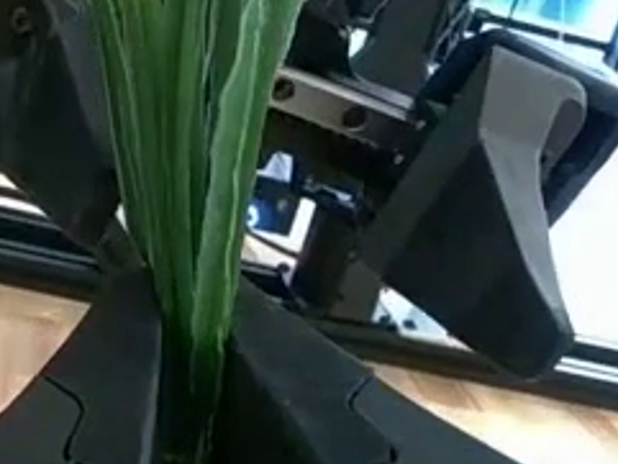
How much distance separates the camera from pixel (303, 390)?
Looks like 3.0 in.

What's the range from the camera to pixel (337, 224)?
Pixel (337, 224) sits about 20.9 in away.

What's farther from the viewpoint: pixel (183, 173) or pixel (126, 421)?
That's pixel (183, 173).

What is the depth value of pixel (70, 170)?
That's 4.8 in.

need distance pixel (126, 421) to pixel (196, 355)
Best guess: 1.1 in.

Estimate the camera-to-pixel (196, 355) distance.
Estimated at 3.7 in.

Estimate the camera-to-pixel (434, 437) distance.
About 2.8 in.

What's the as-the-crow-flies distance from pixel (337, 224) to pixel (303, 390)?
roughly 17.9 in

